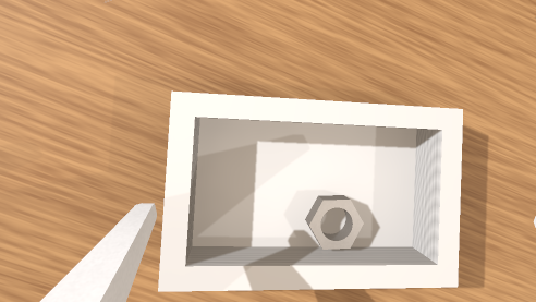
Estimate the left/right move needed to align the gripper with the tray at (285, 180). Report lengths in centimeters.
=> 1.6 centimeters to the left
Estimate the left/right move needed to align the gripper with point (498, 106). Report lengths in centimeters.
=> 6.5 centimeters to the right
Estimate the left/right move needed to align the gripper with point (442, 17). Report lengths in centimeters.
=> 4.3 centimeters to the right
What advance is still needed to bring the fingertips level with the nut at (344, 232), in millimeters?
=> approx. 28 millimeters
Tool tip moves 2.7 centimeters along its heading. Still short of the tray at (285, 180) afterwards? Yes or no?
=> yes
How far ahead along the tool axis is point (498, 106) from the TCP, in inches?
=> approx. 2.7 inches
